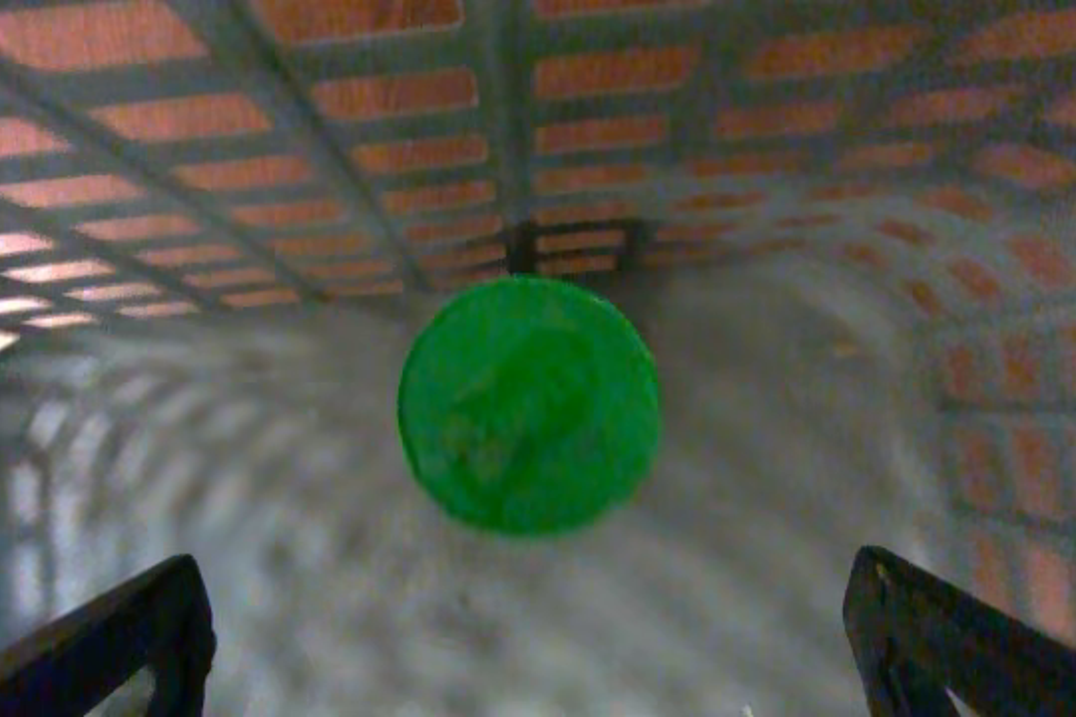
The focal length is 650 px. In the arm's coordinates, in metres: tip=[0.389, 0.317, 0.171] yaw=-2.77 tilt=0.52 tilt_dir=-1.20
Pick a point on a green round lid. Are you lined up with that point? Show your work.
Green round lid: pixel (527, 391)
Spot straight below the gripper: (528, 515)
Error right in the picture ~ -0.001 m
Error up in the picture ~ 0.030 m
Picture right, in the arm's axes = (cos(yaw), sin(yaw)) = (cos(-2.77), sin(-2.77)) = (-0.932, -0.363)
Picture up, in the arm's axes = (-sin(yaw), cos(yaw)) = (0.363, -0.932)
Move = error right * picture right + error up * picture up = -0.001 * (-0.932, -0.363) + 0.030 * (0.363, -0.932) = (0.012, -0.028) m
Goal = tip + move = (0.389, 0.317) + (0.012, -0.028) = (0.401, 0.289) m
Distance to move = sqrt(0.012**2 + (-0.028)**2) = 0.030 m
Lined up (within 0.02 m)? 0.030 >= 0.02, so no
